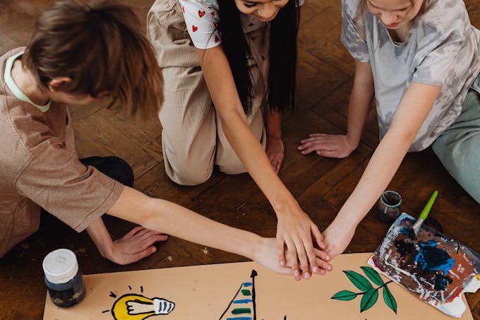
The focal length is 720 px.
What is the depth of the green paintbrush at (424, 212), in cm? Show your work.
Edges: (437, 191), (414, 232)
True size across the line of sight ≈ 10.0 cm
Size in the image = √((437 - 414)² + (232 - 191)²) = 47 px
Depth = focal length · true size / size in the image = 720 · 10.0 / 47 = 153.2 cm
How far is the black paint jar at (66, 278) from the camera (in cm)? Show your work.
Edges: (55, 250), (71, 307)
True size across the line of sight ≈ 10.9 cm
Size in the image = √((71 - 55)² + (307 - 250)²) = 59 px
Depth = focal length · true size / size in the image = 720 · 10.9 / 59 = 133.0 cm
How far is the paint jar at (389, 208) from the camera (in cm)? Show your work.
Edges: (389, 190), (389, 222)
True size across the line of sight ≈ 6.9 cm
Size in the image = 222 - 190 = 32 px
Depth = focal length · true size / size in the image = 720 · 6.9 / 32 = 155.2 cm
